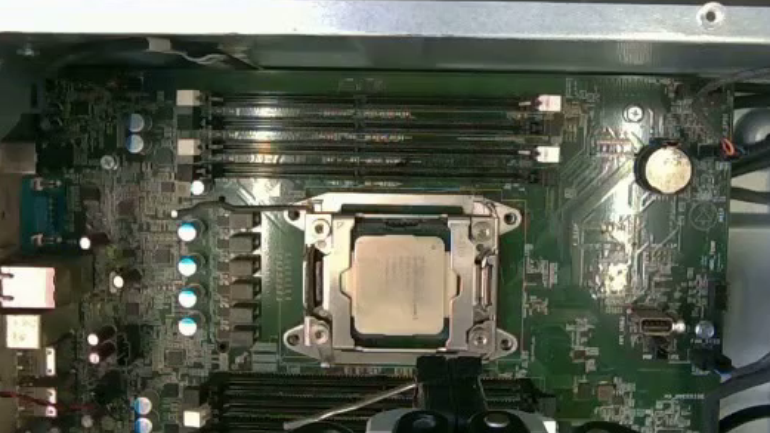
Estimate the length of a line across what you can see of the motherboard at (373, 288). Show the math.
Physical span ≈ 28.1 cm
Opposite edges: (53, 284), (724, 294)
Span in the image = √((724 - 53)² + (294 - 284)²) = 671 px
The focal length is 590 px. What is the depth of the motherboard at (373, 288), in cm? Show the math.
Depth = focal length × physical span / span in the image = 590 × 28.1 / 671 = 24.7 cm
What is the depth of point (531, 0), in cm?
10.4
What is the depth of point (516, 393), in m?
0.255
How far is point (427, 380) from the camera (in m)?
0.141
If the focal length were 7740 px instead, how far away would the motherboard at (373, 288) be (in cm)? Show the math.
Depth = focal length × physical span / span in the image = 7740 × 28.1 / 671 = 324.1 cm
